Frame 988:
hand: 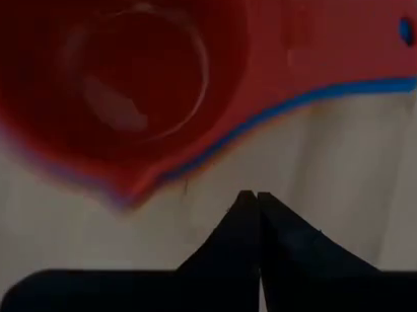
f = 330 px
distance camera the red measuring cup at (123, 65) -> Roughly 13.2 cm
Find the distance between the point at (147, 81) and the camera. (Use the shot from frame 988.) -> Roughly 13.3 cm
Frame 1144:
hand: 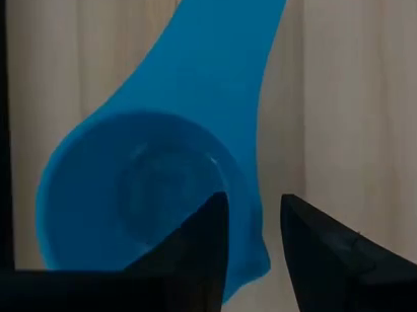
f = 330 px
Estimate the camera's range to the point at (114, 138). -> Roughly 12.1 cm
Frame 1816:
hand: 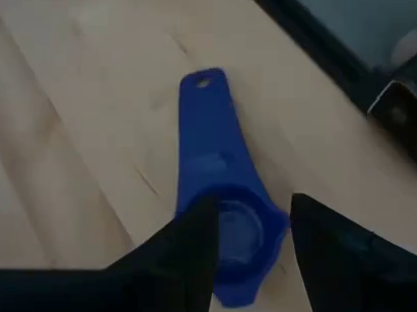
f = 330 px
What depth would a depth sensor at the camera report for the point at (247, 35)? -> Roughly 20.8 cm
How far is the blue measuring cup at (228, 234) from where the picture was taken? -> Roughly 17.0 cm
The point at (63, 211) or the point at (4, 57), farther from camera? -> The point at (4, 57)
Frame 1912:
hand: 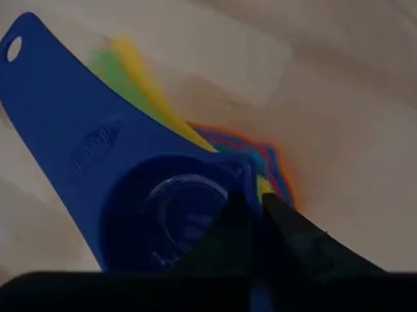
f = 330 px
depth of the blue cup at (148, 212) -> Roughly 12.0 cm
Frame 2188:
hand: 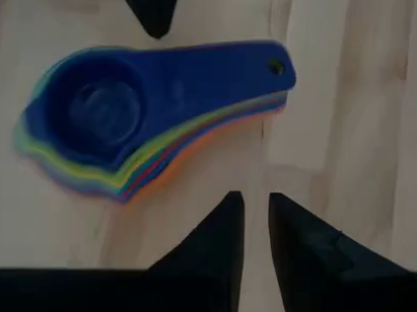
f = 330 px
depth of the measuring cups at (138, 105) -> Roughly 15.3 cm
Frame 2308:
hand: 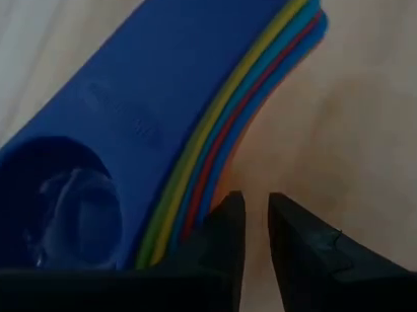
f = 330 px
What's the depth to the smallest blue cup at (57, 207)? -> Roughly 10.3 cm
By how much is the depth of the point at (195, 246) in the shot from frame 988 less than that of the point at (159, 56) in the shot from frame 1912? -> 7.3 cm
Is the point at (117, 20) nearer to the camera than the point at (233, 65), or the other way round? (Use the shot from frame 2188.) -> The point at (233, 65)
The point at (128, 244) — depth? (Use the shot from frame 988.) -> Roughly 14.5 cm
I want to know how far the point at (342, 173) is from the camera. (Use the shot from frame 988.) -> Roughly 15.1 cm
